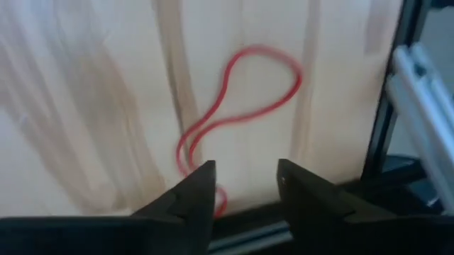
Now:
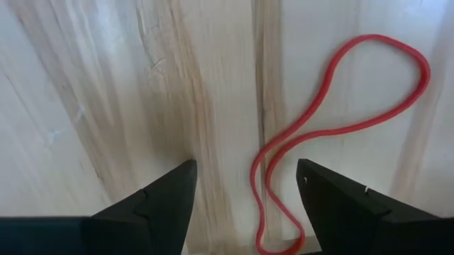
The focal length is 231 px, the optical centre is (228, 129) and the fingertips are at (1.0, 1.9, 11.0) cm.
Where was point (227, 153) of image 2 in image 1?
[155, 141]
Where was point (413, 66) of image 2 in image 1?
[290, 70]
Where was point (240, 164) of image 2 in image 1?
[167, 148]
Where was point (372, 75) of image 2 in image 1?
[260, 77]
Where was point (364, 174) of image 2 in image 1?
[267, 147]
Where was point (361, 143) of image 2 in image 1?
[260, 126]
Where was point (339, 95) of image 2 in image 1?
[237, 92]
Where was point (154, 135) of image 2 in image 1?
[90, 127]
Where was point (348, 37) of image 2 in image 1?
[238, 47]
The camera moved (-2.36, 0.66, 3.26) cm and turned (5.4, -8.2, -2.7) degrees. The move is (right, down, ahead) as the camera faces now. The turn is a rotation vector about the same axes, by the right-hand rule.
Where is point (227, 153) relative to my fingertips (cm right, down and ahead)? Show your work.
Same point in image 1: (155, 141)
Lens distortion: small
Without the rotation = (155, 141) rotated by (-5.4, 8.2, 2.7) degrees = (189, 160)
Shift in x = 189 − 227 = -38 px
Pixels from centre = 189 − 228 = -39 px
Depth = (focal length × move right − pixels from centre × move ahead) / shift = (231 × (-2.36) − (-39) × 3.26) / (-38) = (-545.16 − (-127.14)) / (-38) = -418.02 / (-38) = 11.0 cm
Right of the camera = (x − centre x) × depth / focal length = (227 − 228) × 11.0 / 231 = 0.0 cm
Down from the camera = (y − centre y) × depth / focal length = (153 − 129) × 11.0 / 231 = 1.1 cm
Offset = (right, down, depth) − fingertips = (0.0, 1.1, 11.0) − (1.0, 1.9, 11.0) = (-1.0, -0.8, 0.0) cm
Would closing now pinch that exact spot? yes
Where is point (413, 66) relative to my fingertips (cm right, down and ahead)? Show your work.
Same point in image 1: (290, 70)
Lens distortion: small
Without the rotation = (290, 70) rotated by (-5.4, 8.2, 2.7) degrees = (328, 94)
Shift in x = 328 − 413 = -85 px
Pixels from centre = 328 − 228 = 100 px
Depth = (focal length × move right − pixels from centre × move ahead) / shift = (231 × (-2.36) − 100 × 3.26) / (-85) = (-545.16 − 326) / (-85) = -871.16 / (-85) = 10.2 cm
Right of the camera ≈ 8.3 cm
Down from the camera ≈ -2.9 cm
Offset = (right, down, depth) − fingertips = (8.3, -2.9, 10.2) − (1.0, 1.9, 11.0) = (7.3, -4.8, -0.8) cm
Would closing now pinch that exact spot? no
